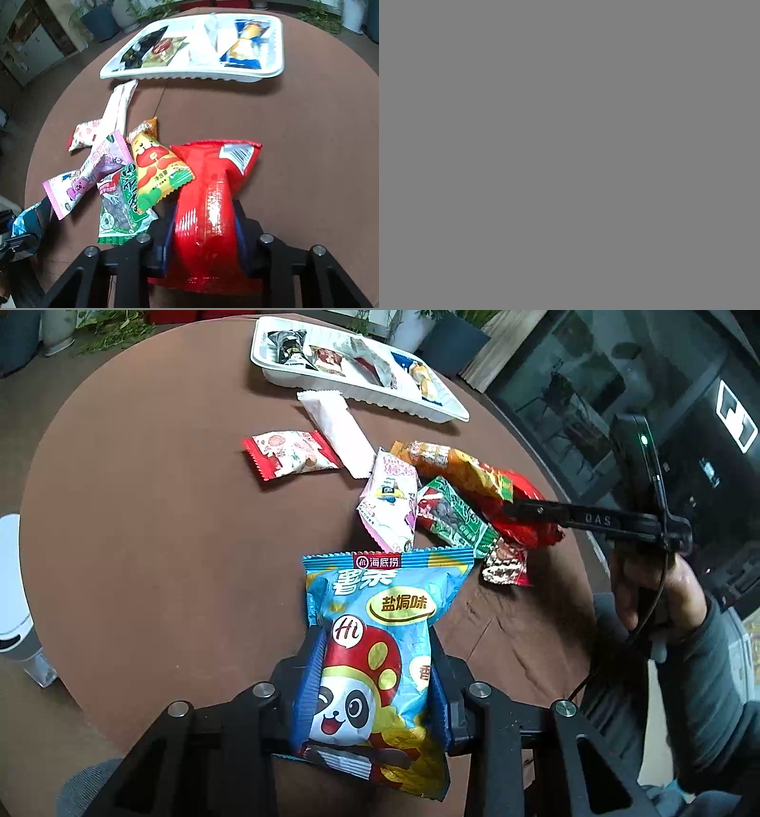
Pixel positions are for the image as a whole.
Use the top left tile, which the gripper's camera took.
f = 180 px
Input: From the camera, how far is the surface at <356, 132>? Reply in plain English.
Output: I'd say 125 millimeters.
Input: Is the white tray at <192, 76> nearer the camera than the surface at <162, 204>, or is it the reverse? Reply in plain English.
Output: The surface at <162, 204>, it seems.
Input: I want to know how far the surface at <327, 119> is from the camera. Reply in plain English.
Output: Close to 143 millimeters.
